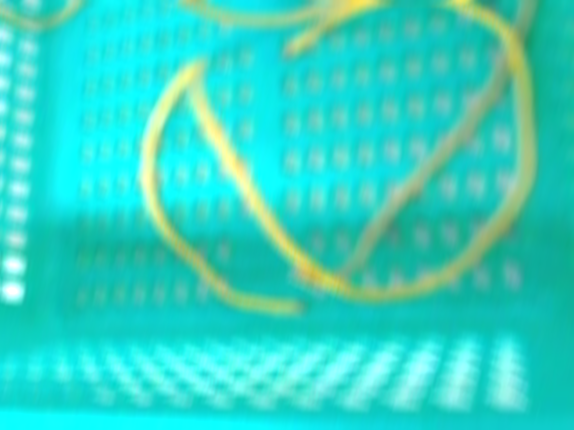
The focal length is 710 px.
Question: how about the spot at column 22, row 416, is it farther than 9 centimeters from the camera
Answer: yes

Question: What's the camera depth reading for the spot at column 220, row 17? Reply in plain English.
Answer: From where the picture was taken, the spot at column 220, row 17 is about 28.0 centimeters away.

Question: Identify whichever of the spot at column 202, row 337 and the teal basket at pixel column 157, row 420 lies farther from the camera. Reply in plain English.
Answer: Checking the spot at column 202, row 337 against the teal basket at pixel column 157, row 420, the farther from the camera turns out to be the spot at column 202, row 337.

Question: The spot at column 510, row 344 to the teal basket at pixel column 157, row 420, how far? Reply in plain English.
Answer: Straight-line distance, the spot at column 510, row 344 to the teal basket at pixel column 157, row 420: 10.4 centimeters.

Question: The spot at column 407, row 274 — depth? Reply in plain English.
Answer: Along the camera's viewing axis, the spot at column 407, row 274 is 24.3 centimeters out.

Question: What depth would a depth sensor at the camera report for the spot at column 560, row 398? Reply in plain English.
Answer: The picture puts the spot at column 560, row 398 at a depth of 14.1 centimeters.

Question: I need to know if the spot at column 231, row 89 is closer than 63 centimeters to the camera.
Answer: yes

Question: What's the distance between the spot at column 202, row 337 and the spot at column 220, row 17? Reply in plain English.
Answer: The segment joining the spot at column 202, row 337 and the spot at column 220, row 17 has a length of 12.5 centimeters.

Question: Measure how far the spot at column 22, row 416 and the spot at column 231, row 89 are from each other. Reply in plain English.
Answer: As the crow flies, the spot at column 22, row 416 to the spot at column 231, row 89 is 15.9 centimeters.

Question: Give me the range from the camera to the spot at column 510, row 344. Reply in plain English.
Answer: The spot at column 510, row 344 appears at a camera distance of 20.3 centimeters.

